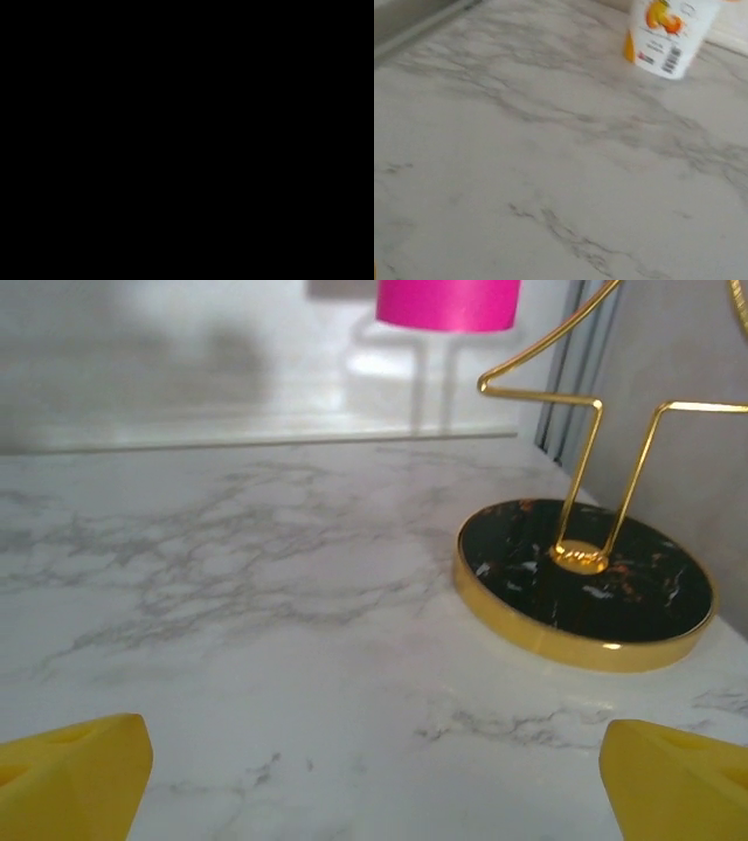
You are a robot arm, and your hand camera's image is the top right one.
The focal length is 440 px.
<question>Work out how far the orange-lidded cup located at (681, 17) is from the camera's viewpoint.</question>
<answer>Around 359 millimetres.</answer>
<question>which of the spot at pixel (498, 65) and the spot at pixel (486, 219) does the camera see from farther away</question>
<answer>The spot at pixel (498, 65) is the more distant one.</answer>
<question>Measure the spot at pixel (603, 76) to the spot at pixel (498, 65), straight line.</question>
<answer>92 millimetres or so.</answer>
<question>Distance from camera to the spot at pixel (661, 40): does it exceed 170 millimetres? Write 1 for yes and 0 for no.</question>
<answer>1</answer>
